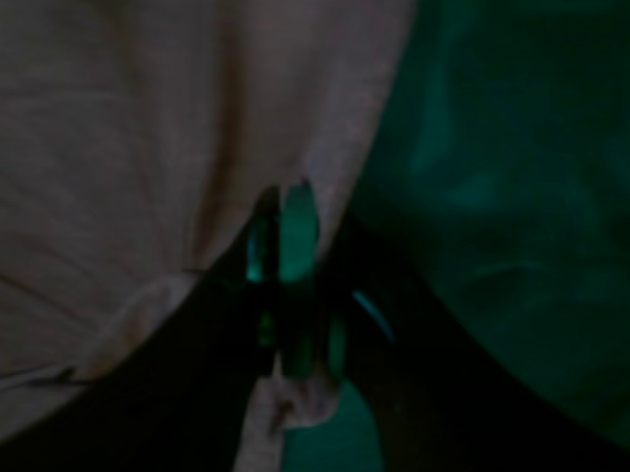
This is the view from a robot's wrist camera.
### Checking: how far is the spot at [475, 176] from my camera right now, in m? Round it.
0.14 m, roughly.

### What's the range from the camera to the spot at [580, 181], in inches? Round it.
5 in.

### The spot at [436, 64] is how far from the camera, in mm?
Close to 133 mm.

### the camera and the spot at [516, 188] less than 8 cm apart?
No.

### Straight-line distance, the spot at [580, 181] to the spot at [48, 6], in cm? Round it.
17 cm or so.

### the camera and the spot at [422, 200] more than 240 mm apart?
No.

